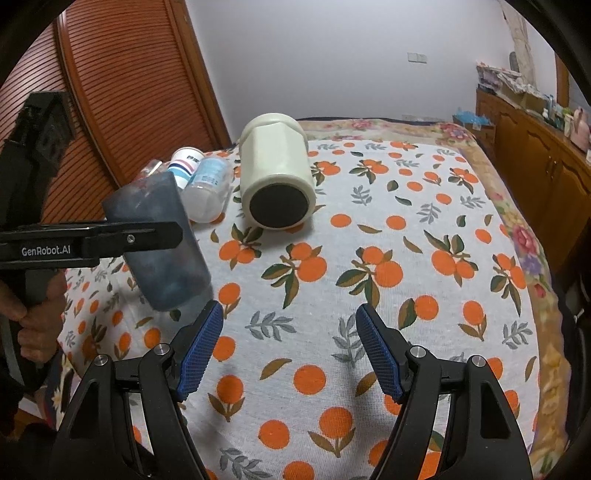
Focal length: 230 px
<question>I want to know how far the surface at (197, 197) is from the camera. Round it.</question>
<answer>About 10 inches from the camera.</answer>
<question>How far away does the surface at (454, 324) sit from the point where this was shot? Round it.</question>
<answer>Its depth is about 5 inches.</answer>
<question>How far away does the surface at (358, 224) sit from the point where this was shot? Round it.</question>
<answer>The depth is 9 inches.</answer>
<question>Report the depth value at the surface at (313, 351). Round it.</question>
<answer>I'd estimate 6 inches.</answer>
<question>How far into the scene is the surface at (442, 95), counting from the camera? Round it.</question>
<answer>That's 54 inches.</answer>
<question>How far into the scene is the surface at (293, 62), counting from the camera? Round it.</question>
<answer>62 inches, roughly.</answer>
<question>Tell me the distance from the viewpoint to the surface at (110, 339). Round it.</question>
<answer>Approximately 7 inches.</answer>
